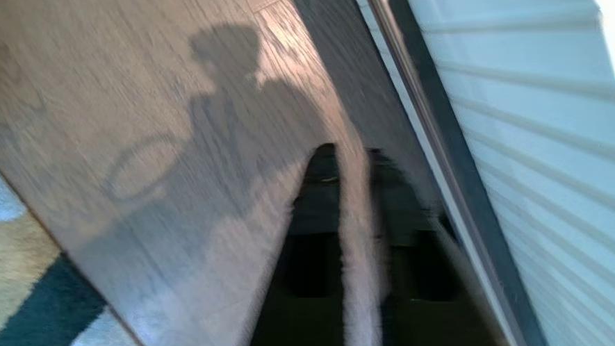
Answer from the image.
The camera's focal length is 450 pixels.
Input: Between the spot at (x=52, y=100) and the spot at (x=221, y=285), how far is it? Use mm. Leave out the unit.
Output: 309
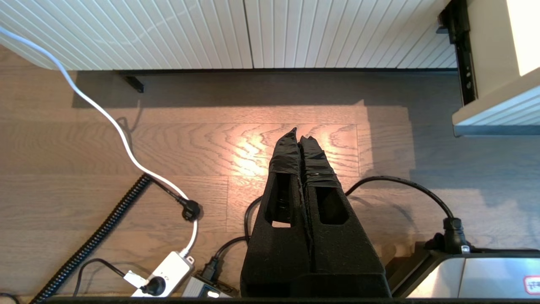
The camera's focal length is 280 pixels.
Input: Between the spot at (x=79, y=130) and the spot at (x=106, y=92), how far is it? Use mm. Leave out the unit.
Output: 117
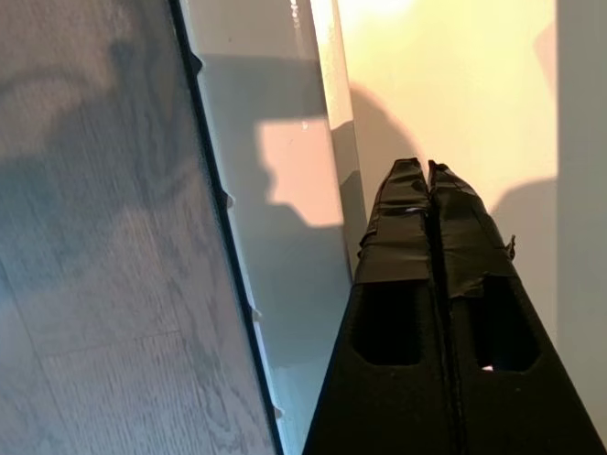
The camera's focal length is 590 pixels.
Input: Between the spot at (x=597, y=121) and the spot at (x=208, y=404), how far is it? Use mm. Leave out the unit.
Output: 506
